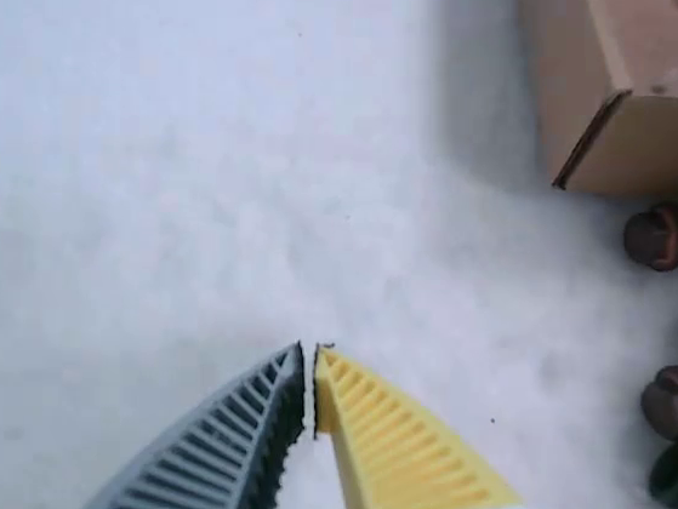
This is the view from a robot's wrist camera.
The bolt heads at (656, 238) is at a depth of 16.3 centimeters.
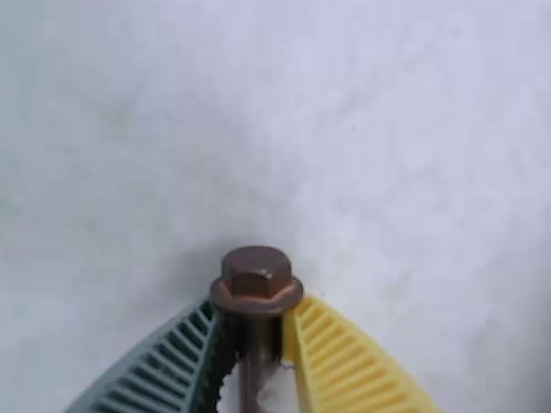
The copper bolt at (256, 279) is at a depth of 11.0 centimeters.
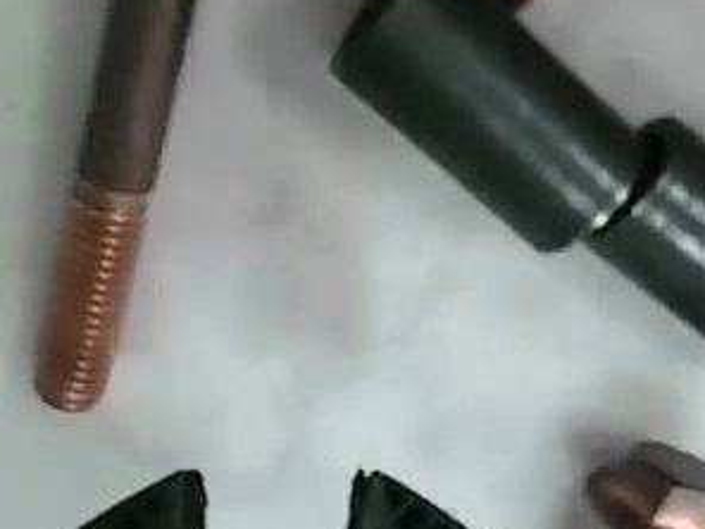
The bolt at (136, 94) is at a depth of 12.1 centimeters.
